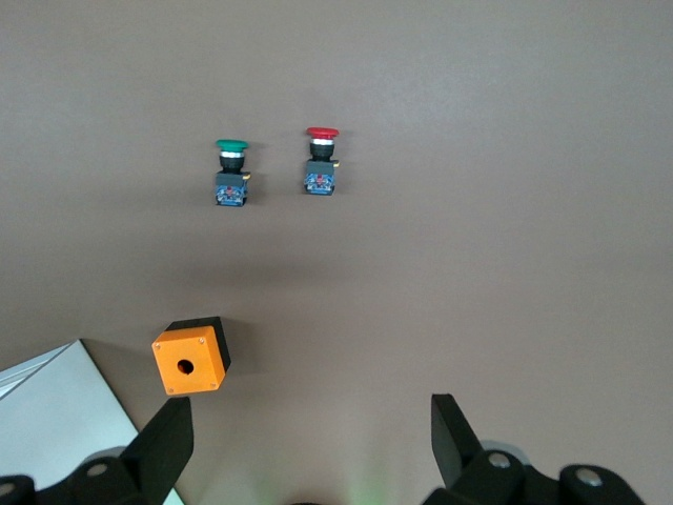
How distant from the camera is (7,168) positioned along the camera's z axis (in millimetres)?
519

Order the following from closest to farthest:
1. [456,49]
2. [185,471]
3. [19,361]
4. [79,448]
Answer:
1. [456,49]
2. [79,448]
3. [19,361]
4. [185,471]

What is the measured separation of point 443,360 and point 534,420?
17.9 cm

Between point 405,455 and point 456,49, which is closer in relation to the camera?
point 456,49

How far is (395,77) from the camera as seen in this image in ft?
1.575

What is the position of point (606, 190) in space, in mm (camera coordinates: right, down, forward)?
(340, -80, 513)

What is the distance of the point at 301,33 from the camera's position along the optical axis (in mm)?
468

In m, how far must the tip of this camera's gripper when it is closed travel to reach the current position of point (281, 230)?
0.389

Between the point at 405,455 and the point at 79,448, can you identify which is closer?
the point at 79,448

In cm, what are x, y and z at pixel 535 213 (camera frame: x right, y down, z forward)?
(25.4, -5.3, 52.3)

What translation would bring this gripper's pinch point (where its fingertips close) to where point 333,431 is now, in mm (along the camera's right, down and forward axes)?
(3, 214, 460)

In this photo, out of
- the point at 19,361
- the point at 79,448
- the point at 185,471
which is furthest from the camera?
the point at 185,471

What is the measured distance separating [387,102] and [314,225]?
176 mm

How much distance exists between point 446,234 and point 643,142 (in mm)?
261

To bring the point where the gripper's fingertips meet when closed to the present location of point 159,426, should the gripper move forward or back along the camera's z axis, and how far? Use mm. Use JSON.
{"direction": "back", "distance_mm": 37}

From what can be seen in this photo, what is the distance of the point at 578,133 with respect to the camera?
19.43 inches

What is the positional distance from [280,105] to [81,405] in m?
0.472

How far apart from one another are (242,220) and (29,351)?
38.2cm

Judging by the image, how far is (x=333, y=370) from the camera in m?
0.593

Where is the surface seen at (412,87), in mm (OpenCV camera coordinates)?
(88, -198, 483)

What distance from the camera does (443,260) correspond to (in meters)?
0.543

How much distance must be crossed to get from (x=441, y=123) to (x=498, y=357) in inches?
13.24

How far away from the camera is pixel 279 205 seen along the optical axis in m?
0.527

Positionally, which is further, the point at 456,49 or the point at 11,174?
the point at 11,174

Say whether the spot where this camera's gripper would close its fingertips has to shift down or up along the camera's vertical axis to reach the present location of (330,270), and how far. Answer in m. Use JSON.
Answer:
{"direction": "up", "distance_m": 0.037}

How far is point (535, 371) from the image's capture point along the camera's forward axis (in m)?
0.588

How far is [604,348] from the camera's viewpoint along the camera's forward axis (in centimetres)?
57.6
